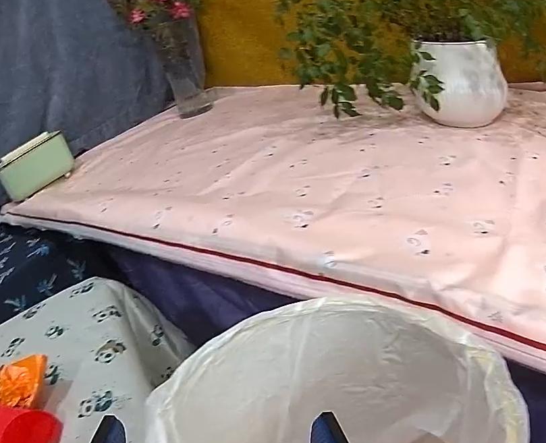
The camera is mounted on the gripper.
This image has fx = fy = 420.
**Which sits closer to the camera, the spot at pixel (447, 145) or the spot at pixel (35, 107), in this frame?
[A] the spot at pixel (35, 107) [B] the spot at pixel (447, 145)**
[B]

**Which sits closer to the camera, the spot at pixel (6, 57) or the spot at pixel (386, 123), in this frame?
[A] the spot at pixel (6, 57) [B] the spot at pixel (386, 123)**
[B]

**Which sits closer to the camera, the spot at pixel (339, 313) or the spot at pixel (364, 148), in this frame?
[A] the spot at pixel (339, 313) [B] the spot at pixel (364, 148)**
[A]

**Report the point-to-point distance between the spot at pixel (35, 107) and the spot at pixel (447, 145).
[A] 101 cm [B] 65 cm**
[A]

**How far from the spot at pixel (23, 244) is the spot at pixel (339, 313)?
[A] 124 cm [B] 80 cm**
[B]

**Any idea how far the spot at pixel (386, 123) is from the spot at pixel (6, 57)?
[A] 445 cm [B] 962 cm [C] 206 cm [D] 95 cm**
[D]

